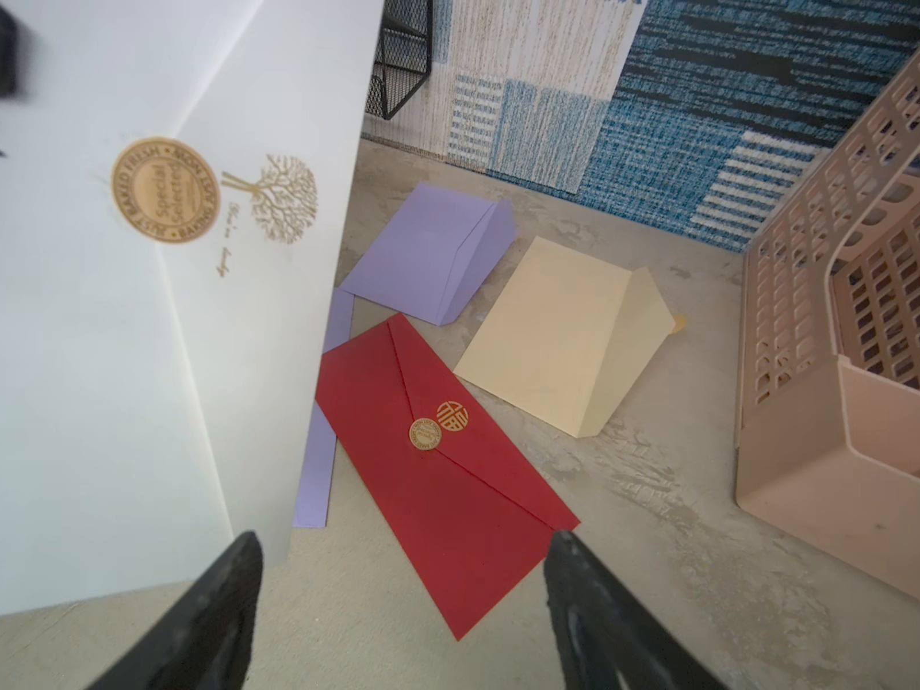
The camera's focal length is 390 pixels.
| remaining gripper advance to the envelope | 2.2 centimetres |
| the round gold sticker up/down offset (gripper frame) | up: 7.5 centimetres |
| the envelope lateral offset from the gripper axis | left: 9.4 centimetres |
